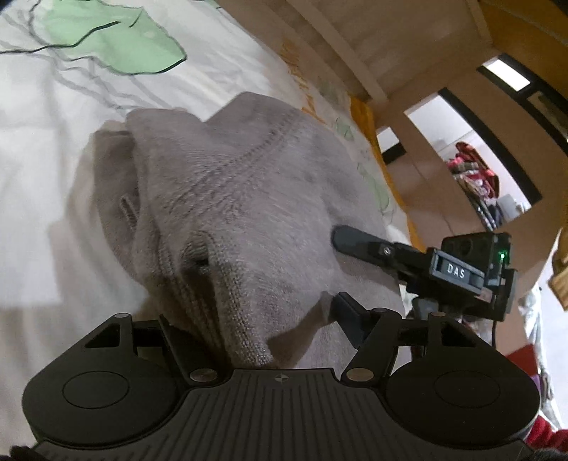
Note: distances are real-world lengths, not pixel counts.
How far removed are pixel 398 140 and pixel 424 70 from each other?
1.572 ft

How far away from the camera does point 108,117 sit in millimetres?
138

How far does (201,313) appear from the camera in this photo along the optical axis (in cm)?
8.2

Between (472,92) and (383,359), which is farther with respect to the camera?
(472,92)

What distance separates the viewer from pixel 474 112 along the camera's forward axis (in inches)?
32.00

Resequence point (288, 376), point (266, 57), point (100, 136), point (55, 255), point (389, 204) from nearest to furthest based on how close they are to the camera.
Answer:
point (288, 376)
point (55, 255)
point (100, 136)
point (266, 57)
point (389, 204)

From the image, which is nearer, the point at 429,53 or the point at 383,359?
the point at 383,359

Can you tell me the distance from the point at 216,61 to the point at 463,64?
51.29 inches

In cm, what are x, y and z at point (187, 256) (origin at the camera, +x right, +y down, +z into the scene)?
(-3.1, 0.6, 8.3)

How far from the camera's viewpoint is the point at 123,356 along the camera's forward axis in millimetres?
61

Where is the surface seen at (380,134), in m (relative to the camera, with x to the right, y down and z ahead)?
(0.478, -0.497, 1.145)

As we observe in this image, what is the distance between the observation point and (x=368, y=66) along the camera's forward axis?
1.02 metres

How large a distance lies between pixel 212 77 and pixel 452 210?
2.878 ft

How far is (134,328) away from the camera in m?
0.08

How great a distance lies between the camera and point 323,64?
3.113ft

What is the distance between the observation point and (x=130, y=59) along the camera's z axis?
0.18 m

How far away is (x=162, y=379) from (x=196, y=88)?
293 mm

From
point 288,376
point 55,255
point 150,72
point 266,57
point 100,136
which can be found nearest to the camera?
point 288,376

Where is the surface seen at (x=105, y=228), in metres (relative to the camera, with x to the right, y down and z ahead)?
(-0.085, -0.004, 0.107)

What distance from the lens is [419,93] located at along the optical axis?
40.46 inches

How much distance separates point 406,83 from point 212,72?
1.23 metres

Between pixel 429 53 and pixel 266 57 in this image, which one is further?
pixel 429 53

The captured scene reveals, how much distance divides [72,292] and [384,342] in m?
0.12
